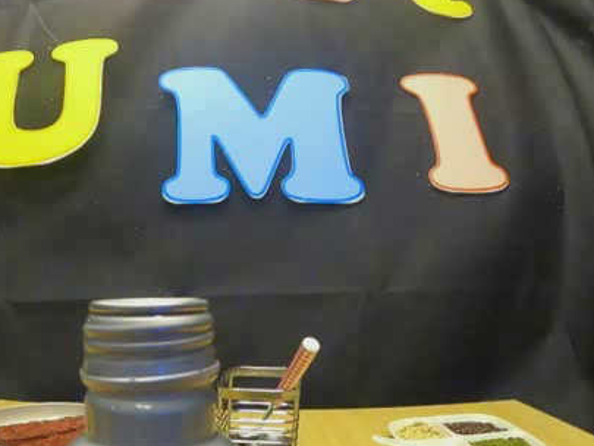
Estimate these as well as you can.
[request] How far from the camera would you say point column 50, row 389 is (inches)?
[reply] 25.6in.
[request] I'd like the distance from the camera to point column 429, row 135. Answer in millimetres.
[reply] 866mm.
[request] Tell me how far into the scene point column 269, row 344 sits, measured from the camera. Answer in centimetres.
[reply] 72.4cm.
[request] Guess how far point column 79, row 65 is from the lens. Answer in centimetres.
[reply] 80.8cm.
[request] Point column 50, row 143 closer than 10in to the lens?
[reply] No.
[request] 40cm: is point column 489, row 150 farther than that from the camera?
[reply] Yes.
